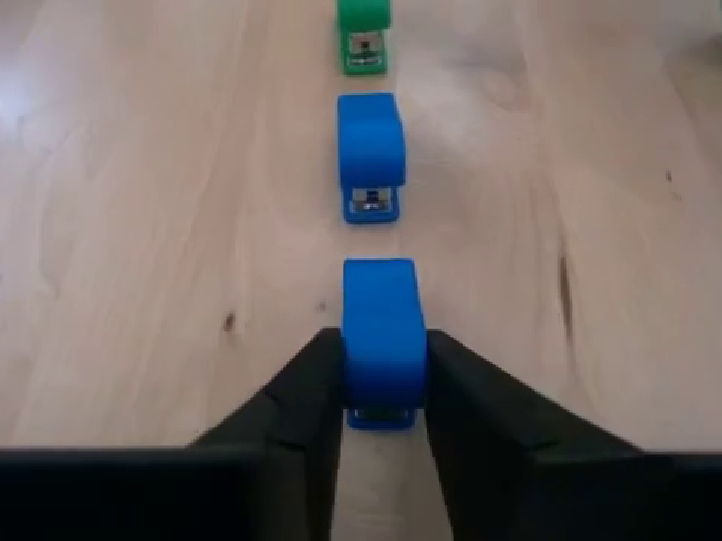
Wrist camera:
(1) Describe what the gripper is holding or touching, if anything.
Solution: The gripper's fingers are closed around a blue stapler.
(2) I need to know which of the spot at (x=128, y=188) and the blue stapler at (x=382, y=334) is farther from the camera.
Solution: The spot at (x=128, y=188)
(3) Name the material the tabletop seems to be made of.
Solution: wood
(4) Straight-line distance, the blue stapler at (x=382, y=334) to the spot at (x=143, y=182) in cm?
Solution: Approximately 9.5 cm
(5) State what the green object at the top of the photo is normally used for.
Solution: fastening sheets of paper together
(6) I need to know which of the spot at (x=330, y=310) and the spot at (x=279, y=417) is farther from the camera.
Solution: The spot at (x=330, y=310)
